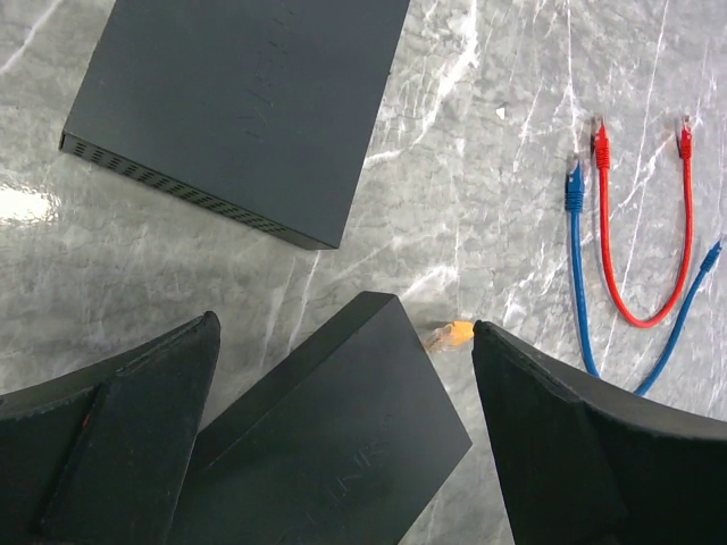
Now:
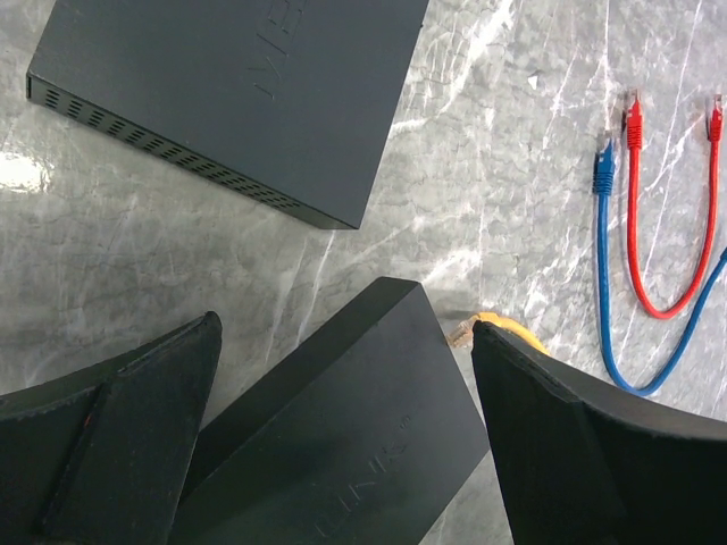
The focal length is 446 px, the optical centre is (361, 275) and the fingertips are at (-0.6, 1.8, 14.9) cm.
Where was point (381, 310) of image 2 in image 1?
[361, 320]
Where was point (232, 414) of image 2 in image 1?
[229, 415]
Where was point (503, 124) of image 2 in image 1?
[474, 151]
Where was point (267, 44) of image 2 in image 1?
[254, 97]
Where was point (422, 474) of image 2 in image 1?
[404, 469]
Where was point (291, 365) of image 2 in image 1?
[282, 369]
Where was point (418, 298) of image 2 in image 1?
[395, 309]
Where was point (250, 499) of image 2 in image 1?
[246, 487]
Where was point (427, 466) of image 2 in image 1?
[410, 462]
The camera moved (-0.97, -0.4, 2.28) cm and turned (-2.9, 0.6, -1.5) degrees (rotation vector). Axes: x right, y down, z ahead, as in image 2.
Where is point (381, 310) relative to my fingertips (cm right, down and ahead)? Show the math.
In image 1: (361, 320)
Lens distortion: small
Without the rotation = (361, 320) rotated by (2.9, -0.6, 1.5) degrees = (355, 297)
Parallax in x = 355 − 381 = -26 px
Pixels from centre = 355 − 361 = -6 px
Depth = (focal length × move right − pixels from centre × move ahead) / parallax = (446 × (-0.97) − (-6) × 2.28) / (-26) = (-432.62 − (-13.68)) / (-26) = -418.94 / (-26) = 16.1 cm
Right of the camera = (x − centre x) × depth / focal length = (381 − 361) × 16.1 / 446 = 0.7 cm
Down from the camera = (y − centre y) × depth / focal length = (310 − 275) × 16.1 / 446 = 1.3 cm
From the fingertips = (right, down, depth) − fingertips = (0.7, 1.3, 16.1) − (-0.6, 1.8, 14.9) = (1.3, -0.5, 1.2) cm
If I closed now, would that point be between the fingertips? maybe
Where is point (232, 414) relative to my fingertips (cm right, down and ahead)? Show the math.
In image 1: (229, 415)
Lens distortion: small
Without the rotation = (229, 415) rotated by (2.9, -0.6, 1.5) degrees = (223, 387)
Parallax in y = 387 − 414 = -27 px
Pixels from centre = 387 − 275 = 112 px
Depth = (focal length × move down − pixels from centre × move ahead) / parallax = (446 × (-0.4) − 112 × 2.28) / (-27) = (-178.4 − 255.36) / (-27) = -433.76 / (-27) = 16.1 cm
Right of the camera = (x − centre x) × depth / focal length = (232 − 361) × 16.1 / 446 = -4.7 cm
Down from the camera = (y − centre y) × depth / focal length = (414 − 275) × 16.1 / 446 = 5.0 cm
From the fingertips = (right, down, depth) − fingertips = (-4.7, 5.0, 16.1) − (-0.6, 1.8, 14.9) = (-4.1, 3.2, 1.2) cm
If I closed now, would that point be between the fingertips? no
